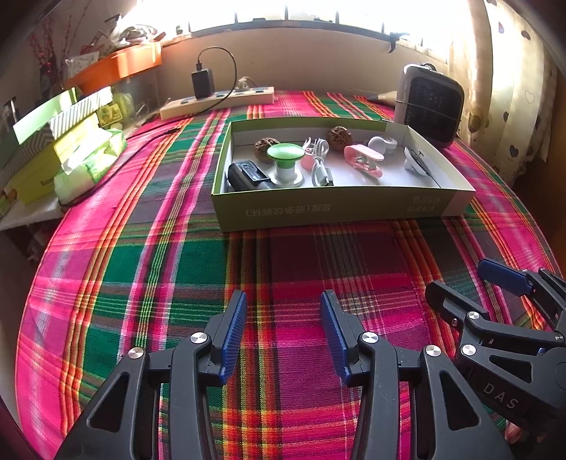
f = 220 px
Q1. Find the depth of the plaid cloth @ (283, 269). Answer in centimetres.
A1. Looks like 14.3 centimetres.

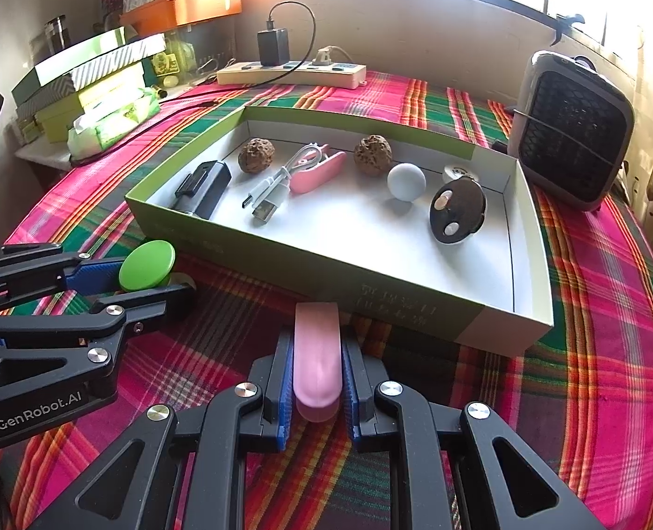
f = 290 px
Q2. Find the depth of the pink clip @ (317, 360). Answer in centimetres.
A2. Looks like 10.0 centimetres.

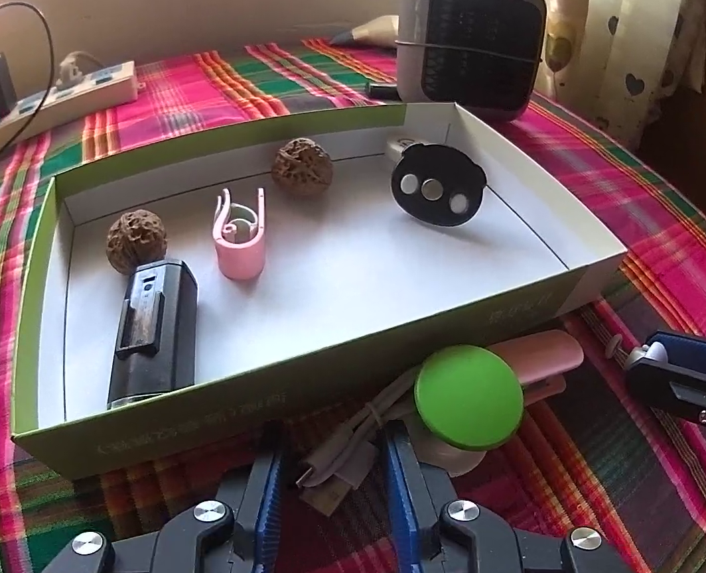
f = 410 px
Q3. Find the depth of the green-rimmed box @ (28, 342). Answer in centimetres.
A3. Looks like 10.3 centimetres.

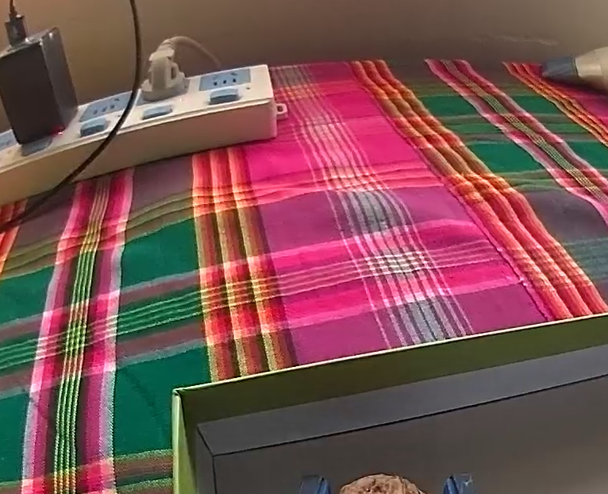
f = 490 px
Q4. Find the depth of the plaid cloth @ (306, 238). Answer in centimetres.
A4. Looks like 21.4 centimetres.

